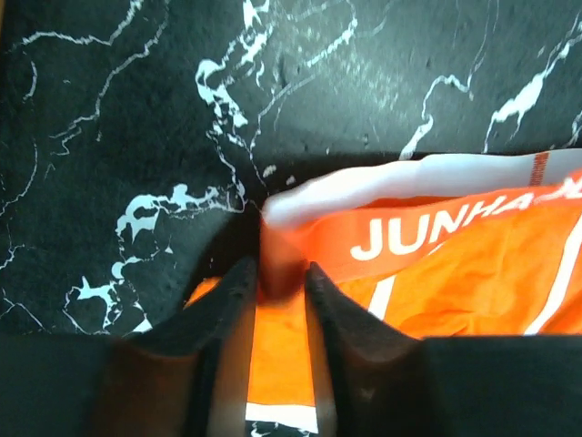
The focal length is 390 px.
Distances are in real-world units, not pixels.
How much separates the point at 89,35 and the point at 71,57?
12mm

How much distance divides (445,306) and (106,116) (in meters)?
0.207

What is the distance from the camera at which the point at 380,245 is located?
0.192 m

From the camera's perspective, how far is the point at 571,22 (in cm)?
18.0

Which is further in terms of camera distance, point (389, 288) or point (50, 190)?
point (389, 288)

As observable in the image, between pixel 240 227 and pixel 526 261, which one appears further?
pixel 526 261

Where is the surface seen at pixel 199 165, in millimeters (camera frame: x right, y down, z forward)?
(-43, -25, 183)

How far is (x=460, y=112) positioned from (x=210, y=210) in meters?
0.130

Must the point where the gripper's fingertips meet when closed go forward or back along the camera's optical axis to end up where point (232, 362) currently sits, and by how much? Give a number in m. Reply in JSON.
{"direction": "back", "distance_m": 0.056}

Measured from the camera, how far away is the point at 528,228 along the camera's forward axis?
0.728 feet

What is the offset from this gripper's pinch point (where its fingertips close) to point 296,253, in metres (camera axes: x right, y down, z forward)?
(0.007, -0.003, 0.038)

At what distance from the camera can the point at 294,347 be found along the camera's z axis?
0.753 feet

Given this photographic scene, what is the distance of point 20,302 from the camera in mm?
199

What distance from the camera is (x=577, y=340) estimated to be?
34 mm

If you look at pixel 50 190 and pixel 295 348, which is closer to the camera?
pixel 50 190

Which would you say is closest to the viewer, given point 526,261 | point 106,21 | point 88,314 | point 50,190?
point 106,21

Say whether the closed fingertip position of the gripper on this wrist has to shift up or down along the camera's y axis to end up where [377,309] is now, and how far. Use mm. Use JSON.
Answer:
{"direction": "down", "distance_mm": 33}

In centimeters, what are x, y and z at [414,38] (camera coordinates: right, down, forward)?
(5.4, -7.9, 17.3)

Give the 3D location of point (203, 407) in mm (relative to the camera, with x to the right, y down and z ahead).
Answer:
(-14, 30, 62)

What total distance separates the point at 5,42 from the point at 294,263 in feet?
0.493

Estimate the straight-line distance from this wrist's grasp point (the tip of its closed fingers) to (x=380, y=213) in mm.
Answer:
64

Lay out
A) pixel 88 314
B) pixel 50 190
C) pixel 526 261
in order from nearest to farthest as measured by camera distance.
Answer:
pixel 50 190 < pixel 88 314 < pixel 526 261

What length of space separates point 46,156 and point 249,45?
10.1 cm

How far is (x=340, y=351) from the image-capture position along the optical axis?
6.8 centimetres

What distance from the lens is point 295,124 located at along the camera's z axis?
181 mm

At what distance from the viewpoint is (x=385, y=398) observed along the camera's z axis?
49mm

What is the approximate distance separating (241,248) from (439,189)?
0.345 ft
